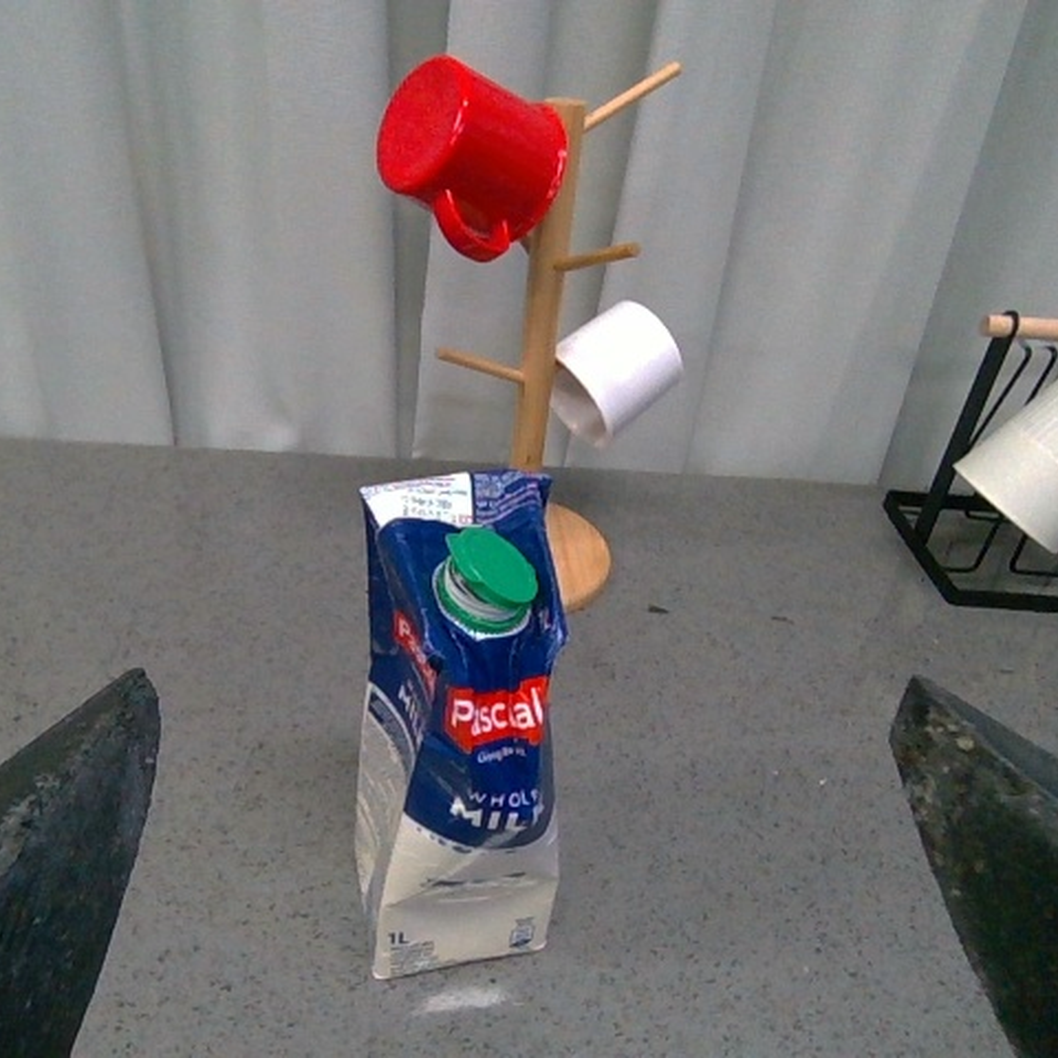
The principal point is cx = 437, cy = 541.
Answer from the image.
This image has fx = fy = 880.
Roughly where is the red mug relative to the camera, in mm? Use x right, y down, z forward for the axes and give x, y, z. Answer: (17, -179, 403)
